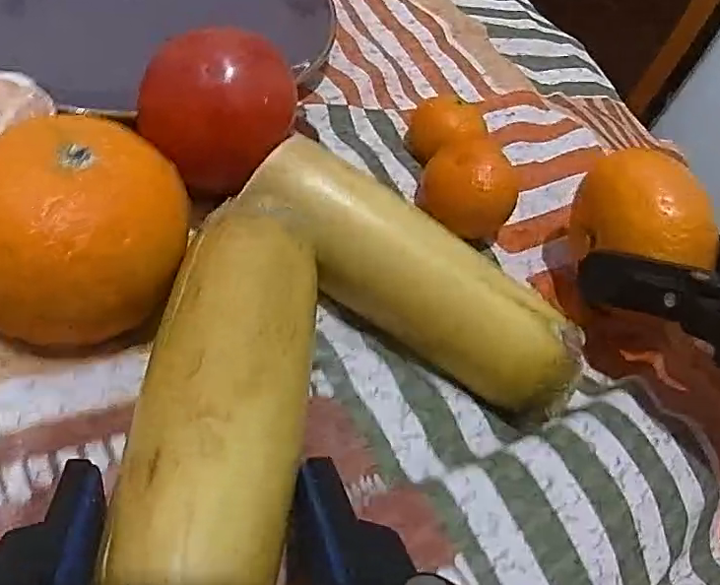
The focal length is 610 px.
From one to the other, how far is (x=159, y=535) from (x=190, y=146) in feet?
0.347

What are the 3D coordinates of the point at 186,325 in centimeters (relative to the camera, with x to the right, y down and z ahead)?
(-3.5, 0.7, 11.8)

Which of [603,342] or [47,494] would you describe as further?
[603,342]

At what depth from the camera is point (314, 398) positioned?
0.157 metres

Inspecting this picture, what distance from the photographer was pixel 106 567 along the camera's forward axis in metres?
0.088

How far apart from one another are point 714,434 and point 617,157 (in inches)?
4.25

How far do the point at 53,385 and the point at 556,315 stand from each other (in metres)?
0.138

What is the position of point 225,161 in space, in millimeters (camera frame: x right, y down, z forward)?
(-36, -37, 162)

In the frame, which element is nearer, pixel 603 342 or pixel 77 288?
pixel 77 288

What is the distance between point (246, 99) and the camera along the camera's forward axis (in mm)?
157

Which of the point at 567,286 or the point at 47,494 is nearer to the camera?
the point at 47,494

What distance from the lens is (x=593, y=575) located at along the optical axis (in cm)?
14.1

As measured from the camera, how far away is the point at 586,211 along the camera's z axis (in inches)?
8.50

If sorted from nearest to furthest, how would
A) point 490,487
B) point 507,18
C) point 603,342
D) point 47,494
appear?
point 47,494 < point 490,487 < point 603,342 < point 507,18

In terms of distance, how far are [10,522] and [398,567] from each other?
0.082 meters

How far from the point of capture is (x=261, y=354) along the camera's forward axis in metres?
0.117

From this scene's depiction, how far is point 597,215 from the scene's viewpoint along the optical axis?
0.211m

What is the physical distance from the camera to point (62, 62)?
20.0 centimetres

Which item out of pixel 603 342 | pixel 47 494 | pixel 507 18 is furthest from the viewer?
pixel 507 18

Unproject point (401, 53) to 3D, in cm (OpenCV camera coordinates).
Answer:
(2.7, -12.5, 30.4)

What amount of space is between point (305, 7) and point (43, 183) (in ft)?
0.616

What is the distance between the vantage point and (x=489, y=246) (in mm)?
237
